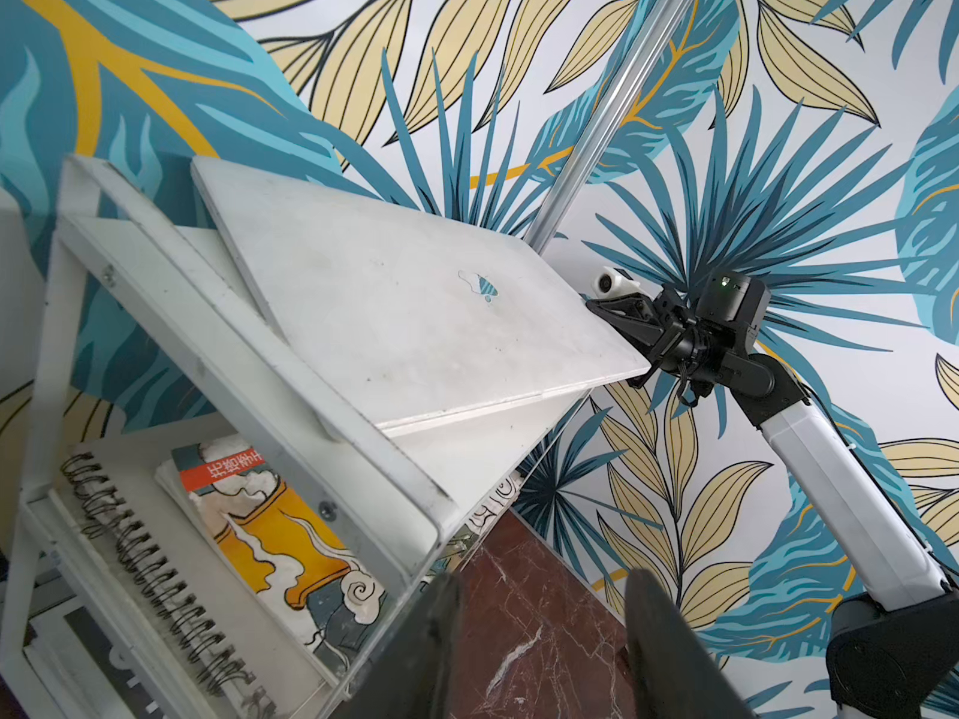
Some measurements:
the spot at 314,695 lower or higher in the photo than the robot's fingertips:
Lower.
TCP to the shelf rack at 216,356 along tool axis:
7.6 cm.
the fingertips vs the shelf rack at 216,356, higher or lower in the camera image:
Lower.
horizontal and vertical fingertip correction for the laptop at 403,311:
7.4 cm left / 1.1 cm up.
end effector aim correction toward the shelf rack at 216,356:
12.4 cm left / 1.9 cm up.
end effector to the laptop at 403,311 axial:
14.3 cm.
